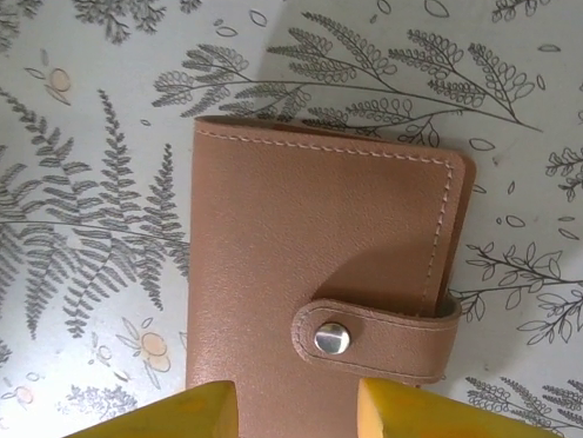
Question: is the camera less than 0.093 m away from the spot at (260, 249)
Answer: no

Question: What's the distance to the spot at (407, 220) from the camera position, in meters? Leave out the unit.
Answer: 0.117

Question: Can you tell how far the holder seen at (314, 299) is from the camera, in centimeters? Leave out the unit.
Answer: 12.9

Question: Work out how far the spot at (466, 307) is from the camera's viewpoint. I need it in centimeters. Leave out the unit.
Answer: 13.8

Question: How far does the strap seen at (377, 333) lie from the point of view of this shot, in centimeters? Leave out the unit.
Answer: 12.6

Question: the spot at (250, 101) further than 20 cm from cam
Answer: no

